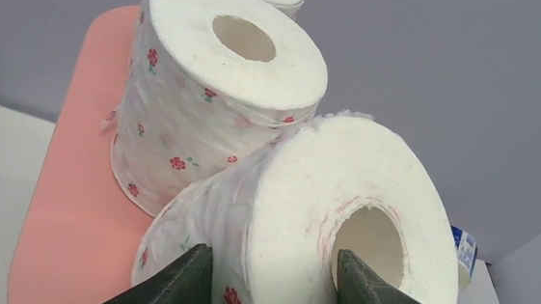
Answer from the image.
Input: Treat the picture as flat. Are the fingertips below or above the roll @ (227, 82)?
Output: below
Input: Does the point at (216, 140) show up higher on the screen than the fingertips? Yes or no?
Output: yes
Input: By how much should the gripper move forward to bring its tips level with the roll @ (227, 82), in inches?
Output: approx. 3.6 inches
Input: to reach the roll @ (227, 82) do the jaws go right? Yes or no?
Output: no
